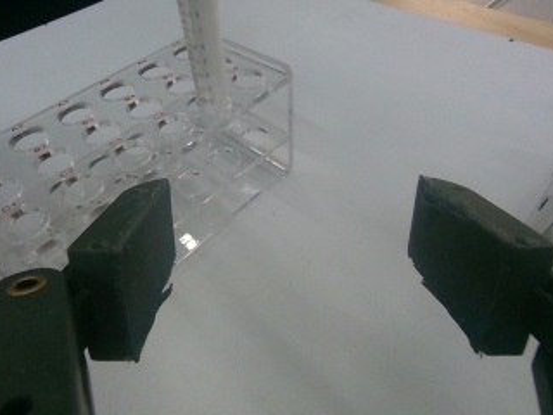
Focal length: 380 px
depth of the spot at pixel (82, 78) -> 32.8 centimeters
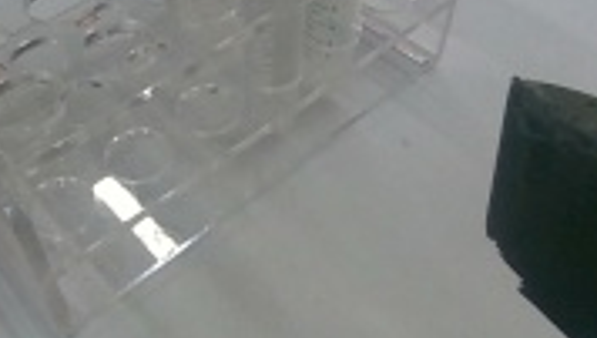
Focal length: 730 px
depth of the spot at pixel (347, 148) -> 23.3 centimeters
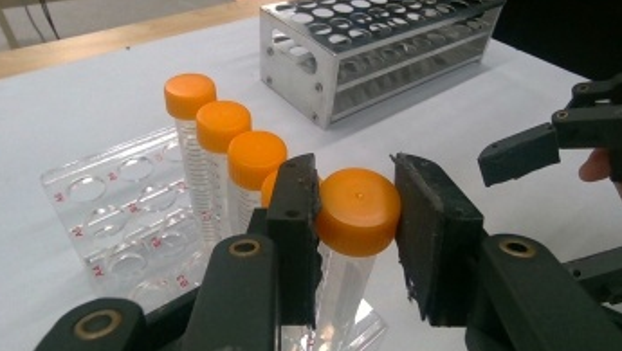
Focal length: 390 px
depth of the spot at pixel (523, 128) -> 36.8 centimeters
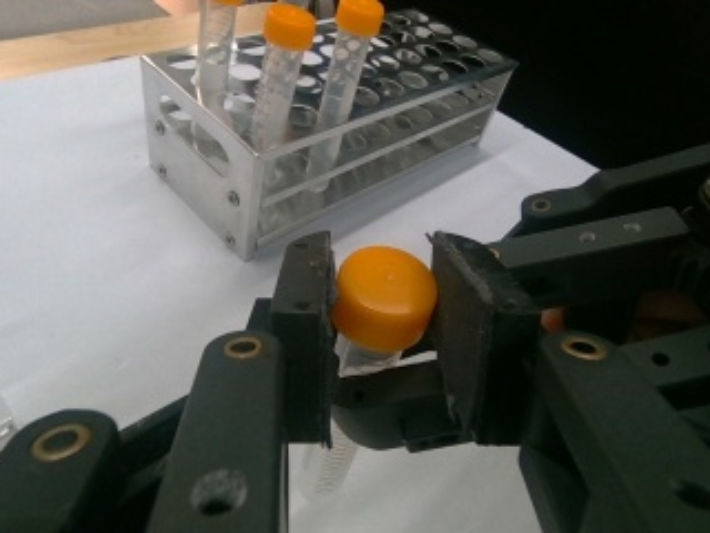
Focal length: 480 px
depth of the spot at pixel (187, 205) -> 28.8 centimeters
